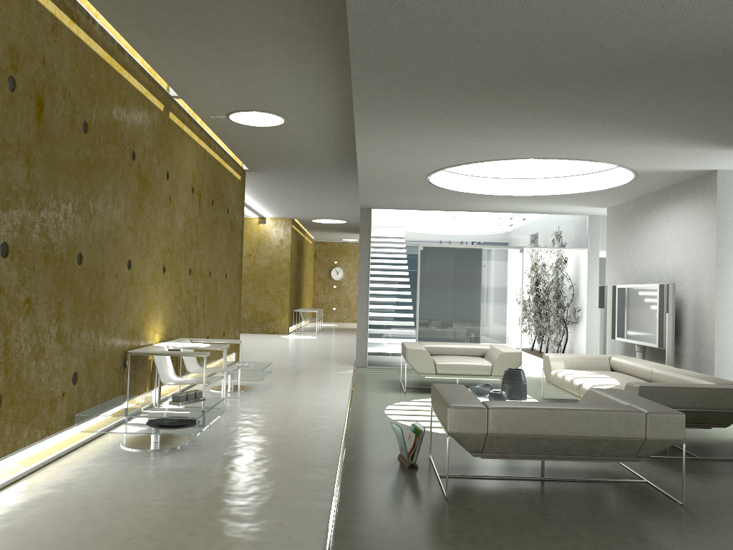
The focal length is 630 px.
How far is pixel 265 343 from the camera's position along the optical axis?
48.7 feet

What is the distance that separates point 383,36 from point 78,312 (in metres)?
3.05

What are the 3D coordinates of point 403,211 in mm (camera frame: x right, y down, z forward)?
(630, -1082, 10842)

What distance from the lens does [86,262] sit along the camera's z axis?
490cm

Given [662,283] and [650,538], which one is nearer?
[650,538]

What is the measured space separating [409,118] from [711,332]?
4.23m

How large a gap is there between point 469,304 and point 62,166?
295 inches

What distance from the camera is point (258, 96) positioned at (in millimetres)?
6719

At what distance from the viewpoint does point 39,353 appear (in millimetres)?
4240

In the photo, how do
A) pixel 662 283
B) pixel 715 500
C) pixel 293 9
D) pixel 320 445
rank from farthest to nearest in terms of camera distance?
pixel 662 283, pixel 320 445, pixel 293 9, pixel 715 500

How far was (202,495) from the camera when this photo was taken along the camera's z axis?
386 cm

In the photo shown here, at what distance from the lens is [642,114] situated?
16.1ft

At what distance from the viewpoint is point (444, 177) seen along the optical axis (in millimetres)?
8533

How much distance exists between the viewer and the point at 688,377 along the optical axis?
5811 millimetres

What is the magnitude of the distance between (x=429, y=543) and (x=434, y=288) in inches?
302

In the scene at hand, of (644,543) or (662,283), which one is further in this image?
(662,283)

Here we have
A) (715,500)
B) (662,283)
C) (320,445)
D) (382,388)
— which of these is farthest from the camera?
(382,388)

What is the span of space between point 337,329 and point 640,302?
536 inches

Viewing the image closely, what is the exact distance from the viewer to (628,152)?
621 centimetres

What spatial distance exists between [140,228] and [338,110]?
8.43 ft

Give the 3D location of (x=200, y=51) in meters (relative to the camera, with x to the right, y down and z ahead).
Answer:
(-1.44, -1.93, 5.49)

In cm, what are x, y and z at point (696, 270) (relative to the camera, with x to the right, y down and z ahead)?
(376, -5, 725)

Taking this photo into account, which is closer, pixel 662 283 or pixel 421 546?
pixel 421 546
